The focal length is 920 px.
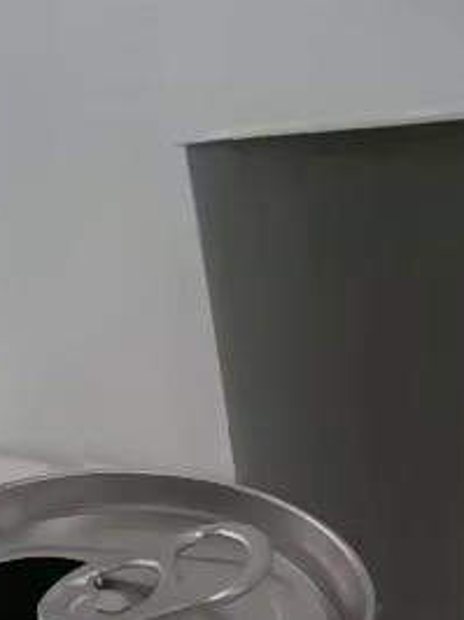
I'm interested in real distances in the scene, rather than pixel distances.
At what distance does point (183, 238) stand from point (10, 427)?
226mm

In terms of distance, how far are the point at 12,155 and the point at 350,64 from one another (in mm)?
257

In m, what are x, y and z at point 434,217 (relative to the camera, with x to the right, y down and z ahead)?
(0.060, -0.027, 0.291)

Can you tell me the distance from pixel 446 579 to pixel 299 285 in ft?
0.383

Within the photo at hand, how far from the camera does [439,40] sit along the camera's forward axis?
0.483 meters

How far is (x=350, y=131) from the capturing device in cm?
29.1

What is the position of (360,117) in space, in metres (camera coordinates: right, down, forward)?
(0.066, -0.100, 0.511)

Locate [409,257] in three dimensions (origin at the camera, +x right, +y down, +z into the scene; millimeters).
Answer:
(54, -15, 297)

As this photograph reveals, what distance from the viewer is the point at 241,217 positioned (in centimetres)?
32.7

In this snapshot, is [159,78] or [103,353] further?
[103,353]

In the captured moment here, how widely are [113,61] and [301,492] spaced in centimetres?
34.7

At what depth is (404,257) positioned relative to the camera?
0.976 ft

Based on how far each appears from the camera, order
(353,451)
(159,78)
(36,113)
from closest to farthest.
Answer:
(353,451) → (159,78) → (36,113)

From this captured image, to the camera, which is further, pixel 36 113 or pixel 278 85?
pixel 36 113

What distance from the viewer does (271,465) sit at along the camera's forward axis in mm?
353

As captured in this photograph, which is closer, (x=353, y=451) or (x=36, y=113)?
(x=353, y=451)

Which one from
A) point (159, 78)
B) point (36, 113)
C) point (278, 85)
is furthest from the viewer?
point (36, 113)

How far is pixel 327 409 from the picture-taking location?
32.5 cm

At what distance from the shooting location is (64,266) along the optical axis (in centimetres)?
64.2

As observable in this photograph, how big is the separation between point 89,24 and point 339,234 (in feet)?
1.154

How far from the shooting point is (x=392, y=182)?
29.1 cm

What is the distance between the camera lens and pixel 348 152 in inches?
11.54

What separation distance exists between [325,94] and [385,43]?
0.040m
